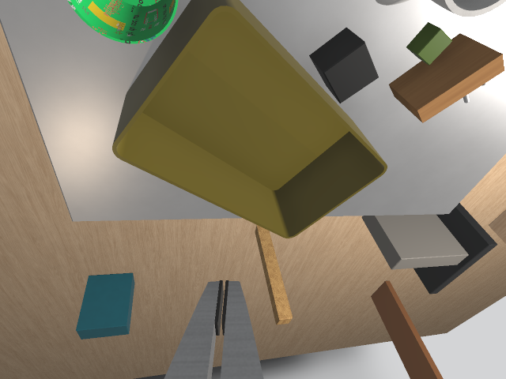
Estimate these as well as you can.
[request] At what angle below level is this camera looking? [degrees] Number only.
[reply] 44
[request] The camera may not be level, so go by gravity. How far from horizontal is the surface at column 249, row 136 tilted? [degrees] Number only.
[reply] 0
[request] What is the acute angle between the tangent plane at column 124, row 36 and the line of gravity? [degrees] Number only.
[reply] 1
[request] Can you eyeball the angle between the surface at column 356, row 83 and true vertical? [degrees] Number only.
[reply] 90
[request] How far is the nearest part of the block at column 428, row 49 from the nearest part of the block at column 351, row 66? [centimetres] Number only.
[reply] 5.2
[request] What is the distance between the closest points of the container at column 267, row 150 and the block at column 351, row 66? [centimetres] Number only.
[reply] 0.5
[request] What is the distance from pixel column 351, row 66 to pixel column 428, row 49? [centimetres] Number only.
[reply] 9.8
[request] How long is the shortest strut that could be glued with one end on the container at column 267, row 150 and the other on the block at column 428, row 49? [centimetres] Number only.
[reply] 9.3
